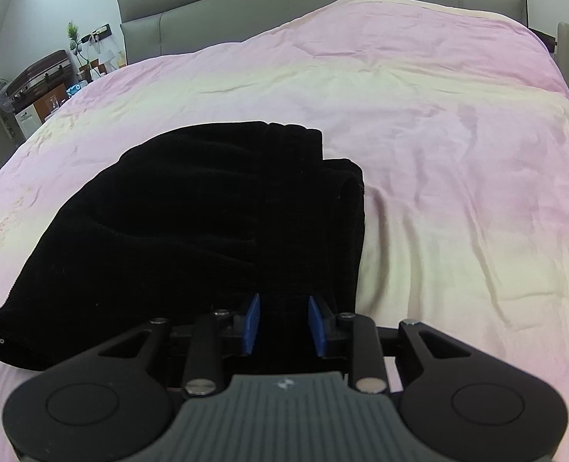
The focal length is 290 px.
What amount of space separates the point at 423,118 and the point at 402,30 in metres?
0.425

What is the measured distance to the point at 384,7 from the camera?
2.040 feet

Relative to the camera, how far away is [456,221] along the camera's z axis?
229 millimetres

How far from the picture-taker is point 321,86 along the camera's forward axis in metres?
0.464

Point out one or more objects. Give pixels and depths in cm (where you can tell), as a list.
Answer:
- grey headboard (290, 8): 83.3 cm
- bedspread (445, 148): 30.0 cm
- plant (73, 31)
- pants (193, 213)

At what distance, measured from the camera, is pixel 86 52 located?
1338mm

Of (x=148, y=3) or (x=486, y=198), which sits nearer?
(x=486, y=198)

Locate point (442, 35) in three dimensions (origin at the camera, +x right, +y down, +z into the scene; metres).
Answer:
(0.394, -0.493, 0.528)

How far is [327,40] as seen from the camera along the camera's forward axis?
63.5 centimetres

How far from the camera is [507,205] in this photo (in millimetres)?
226

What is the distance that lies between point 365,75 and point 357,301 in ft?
1.554

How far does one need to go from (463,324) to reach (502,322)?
0.109 ft

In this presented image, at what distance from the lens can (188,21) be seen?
96.4 centimetres

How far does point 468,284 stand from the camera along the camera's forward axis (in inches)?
7.35

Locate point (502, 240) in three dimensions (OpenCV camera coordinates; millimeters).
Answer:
(193, 8, 206)

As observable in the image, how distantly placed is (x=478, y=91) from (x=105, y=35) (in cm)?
193.9

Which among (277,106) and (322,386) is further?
(277,106)

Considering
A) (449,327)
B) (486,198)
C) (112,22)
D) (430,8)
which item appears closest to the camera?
(449,327)
